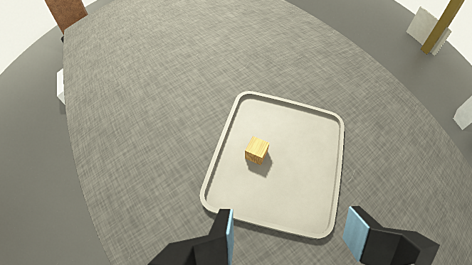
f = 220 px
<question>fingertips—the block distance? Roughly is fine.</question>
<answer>18 cm</answer>
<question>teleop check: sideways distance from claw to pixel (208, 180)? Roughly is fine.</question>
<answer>8 cm left</answer>
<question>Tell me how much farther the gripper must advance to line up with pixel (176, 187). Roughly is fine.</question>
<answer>17 cm</answer>
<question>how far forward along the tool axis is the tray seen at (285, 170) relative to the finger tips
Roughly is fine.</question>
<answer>18 cm</answer>
